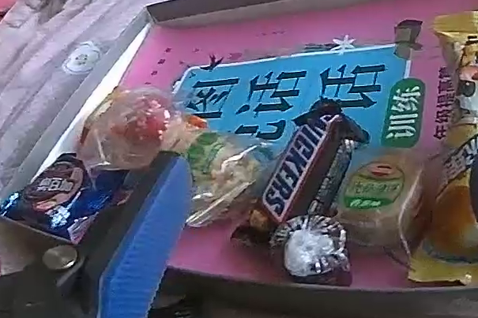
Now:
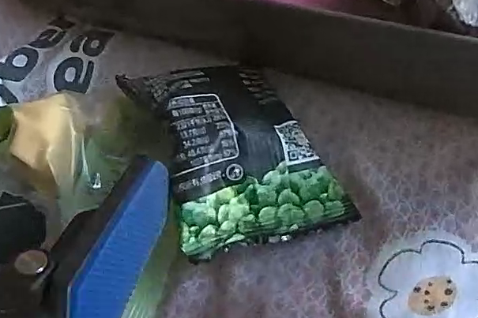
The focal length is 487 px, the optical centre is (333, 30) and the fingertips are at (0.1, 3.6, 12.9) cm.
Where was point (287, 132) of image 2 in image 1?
out of view
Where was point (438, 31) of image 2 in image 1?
[288, 282]
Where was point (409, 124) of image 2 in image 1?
out of view
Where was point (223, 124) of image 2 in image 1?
out of view
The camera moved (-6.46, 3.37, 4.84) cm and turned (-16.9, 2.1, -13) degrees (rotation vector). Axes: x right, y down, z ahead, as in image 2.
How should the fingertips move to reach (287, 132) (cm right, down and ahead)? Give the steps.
Same point in image 1: out of view, so can't triangulate
Estimated depth ~ 13.3 cm
Right of the camera = (x - centre x) * depth / focal length = (287 - 333) * 13.3 / 487 = -1.3 cm
Down from the camera = (y - centre y) * depth / focal length = (132 - 30) * 13.3 / 487 = 2.8 cm
Offset = (right, down, depth) - fingertips = (-1.3, 2.8, 13.3) - (0.1, 3.6, 12.9) = (-1.4, -0.8, 0.4) cm
Between the fingers? maybe
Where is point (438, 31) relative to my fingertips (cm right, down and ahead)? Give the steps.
Same point in image 1: (288, 282)
Lens distortion: large, but it mostly cancels out here
Corrected for the turn = (288, 282) rotated by (16.9, -2.1, 13) degrees = (240, 105)
Disparity in x = 240 - 438 = -198 px
Pixels from centre = 240 - 333 = -93 px
Depth = (focal length * move right - pixels from centre * move ahead) / disparity = (487 * (-6.46) - (-93) * 4.84) / (-198) = (-3146.02 - (-450.12)) / (-198) = -2695.9 / (-198) = 13.6 cm
Right of the camera = (x - centre x) * depth / focal length = (438 - 333) * 13.6 / 487 = 2.9 cm
Down from the camera = (y - centre y) * depth / focal length = (31 - 30) * 13.6 / 487 = 0.0 cm
Offset = (right, down, depth) - fingertips = (2.9, 0.0, 13.6) - (0.1, 3.6, 12.9) = (2.8, -3.6, 0.7) cm
Between the fingers? no
